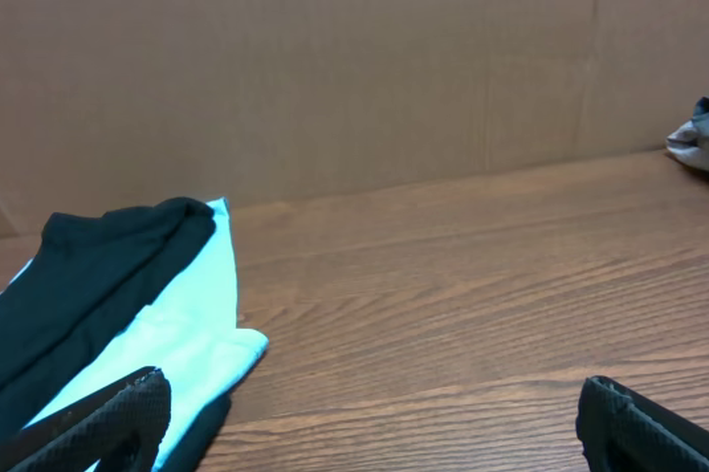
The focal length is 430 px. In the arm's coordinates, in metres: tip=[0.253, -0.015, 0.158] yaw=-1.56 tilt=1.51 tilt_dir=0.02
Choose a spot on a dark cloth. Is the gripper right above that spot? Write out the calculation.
Dark cloth: pixel (196, 443)
Spot straight below the gripper: below the picture
Offset right in the picture ≈ -0.129 m
Offset up in the picture ≈ 0.108 m
Picture right, in the arm's axes = (cos(yaw), sin(yaw)) = (cos(-1.56), sin(-1.56)) = (0.011, -1.000)
Picture up, in the arm's axes = (-sin(yaw), cos(yaw)) = (1.000, 0.011)
Move = offset right × picture right + offset up × picture up = -0.129 × (0.011, -1.000) + 0.108 × (1.000, 0.011) = (0.107, 0.130) m
New position = tip + move = (0.253, -0.015) + (0.107, 0.130) = (0.360, 0.115) m
Length of the move = √(0.107² + 0.130²) = 0.168 m
Lined up (within 0.02 m)? 0.168 ≥ 0.02, so no
